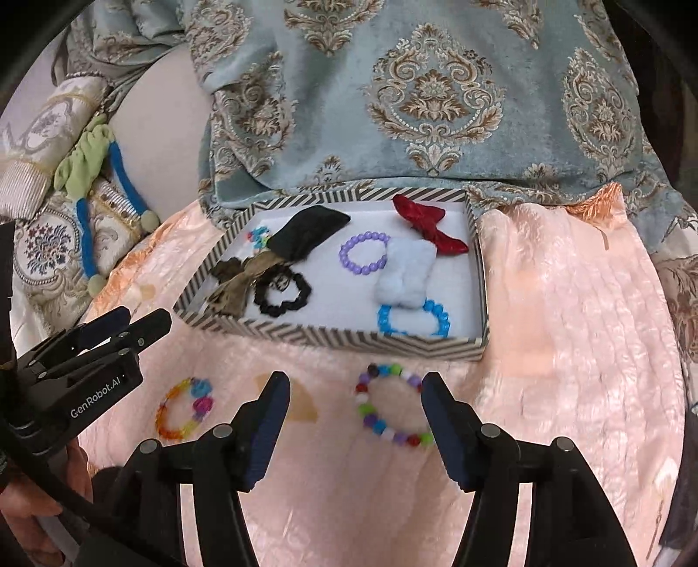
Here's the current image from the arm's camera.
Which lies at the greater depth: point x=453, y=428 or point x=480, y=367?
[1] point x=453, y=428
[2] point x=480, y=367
[2] point x=480, y=367
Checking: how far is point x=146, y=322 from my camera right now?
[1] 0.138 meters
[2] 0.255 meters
[1] 0.138 meters
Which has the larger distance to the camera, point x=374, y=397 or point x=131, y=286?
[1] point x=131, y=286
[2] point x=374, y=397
[1] point x=131, y=286
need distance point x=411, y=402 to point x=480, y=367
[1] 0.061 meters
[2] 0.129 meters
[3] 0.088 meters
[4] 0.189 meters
[1] 0.061 meters
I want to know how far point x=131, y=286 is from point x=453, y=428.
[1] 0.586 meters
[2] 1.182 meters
[1] 0.586 meters
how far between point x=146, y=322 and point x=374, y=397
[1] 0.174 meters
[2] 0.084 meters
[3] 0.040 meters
[1] 0.174 meters
